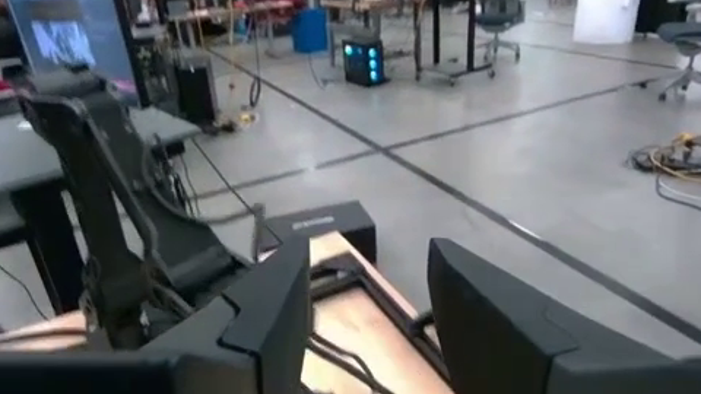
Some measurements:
| sensor-to-pixel (523, 219) distance | 2.7 meters |
| pixel (647, 31) camera range | 5.8 meters |
| closest between pixel (69, 57) and pixel (234, 279) | pixel (234, 279) |
